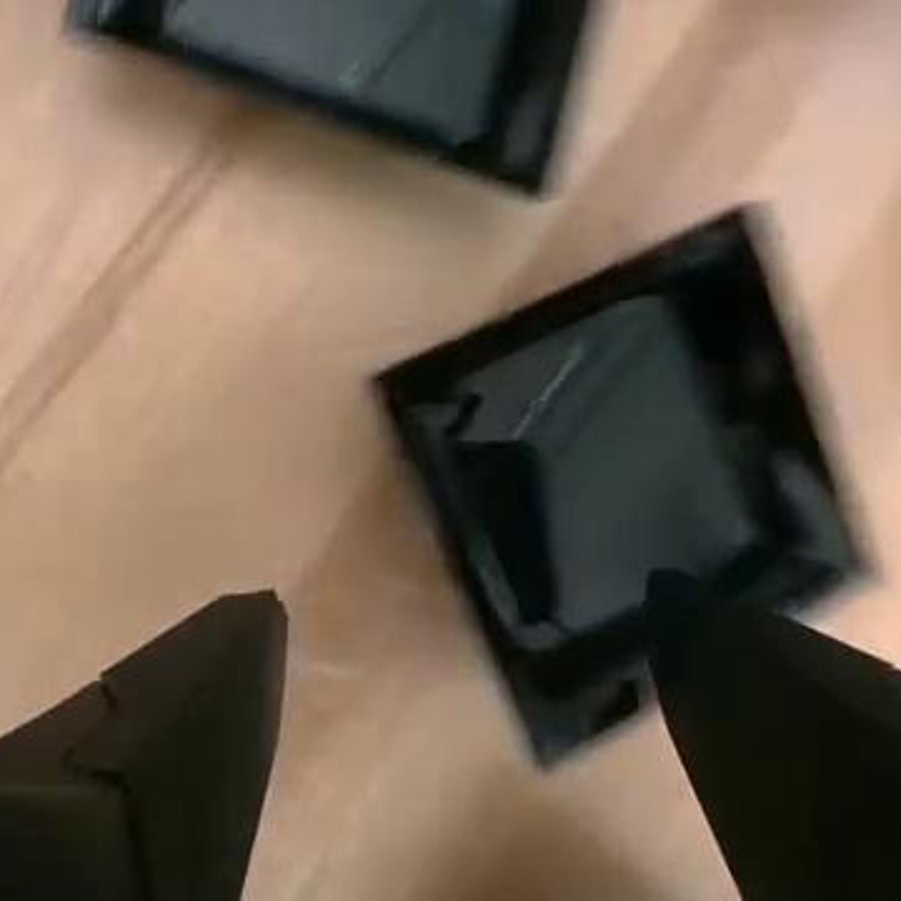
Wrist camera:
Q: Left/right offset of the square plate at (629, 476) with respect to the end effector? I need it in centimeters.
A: 2.8 to the right
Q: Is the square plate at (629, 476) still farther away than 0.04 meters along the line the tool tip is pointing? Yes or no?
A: No.
